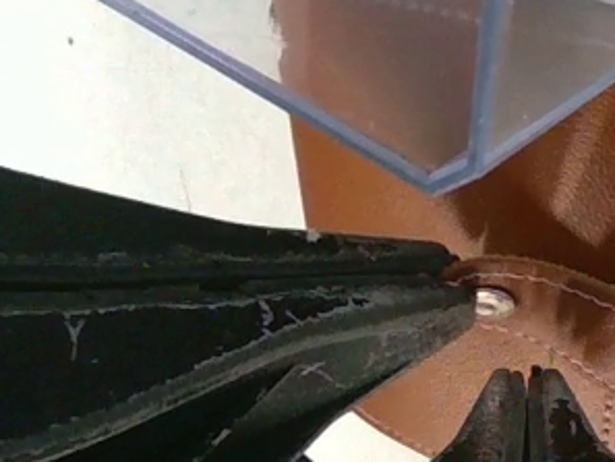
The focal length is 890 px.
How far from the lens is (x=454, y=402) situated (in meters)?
0.182

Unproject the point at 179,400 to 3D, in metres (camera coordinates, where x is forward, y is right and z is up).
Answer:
(0.105, -0.014, -0.019)

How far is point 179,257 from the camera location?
113mm

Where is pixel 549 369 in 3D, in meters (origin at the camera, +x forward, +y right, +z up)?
(0.150, 0.042, -0.024)

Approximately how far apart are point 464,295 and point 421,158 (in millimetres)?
63

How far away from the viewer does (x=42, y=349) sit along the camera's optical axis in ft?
0.315

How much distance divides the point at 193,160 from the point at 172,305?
13.6 centimetres

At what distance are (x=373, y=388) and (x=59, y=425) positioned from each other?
63 millimetres

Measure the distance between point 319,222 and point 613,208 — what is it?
76 mm

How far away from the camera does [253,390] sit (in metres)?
0.122

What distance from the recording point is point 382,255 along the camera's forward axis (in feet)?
0.435

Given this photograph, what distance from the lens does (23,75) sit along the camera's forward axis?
0.948 feet

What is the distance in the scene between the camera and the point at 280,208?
221 millimetres

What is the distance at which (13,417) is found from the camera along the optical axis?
9.0cm

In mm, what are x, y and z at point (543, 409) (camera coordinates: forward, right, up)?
(115, 31, -24)

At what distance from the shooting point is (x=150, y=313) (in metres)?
0.105
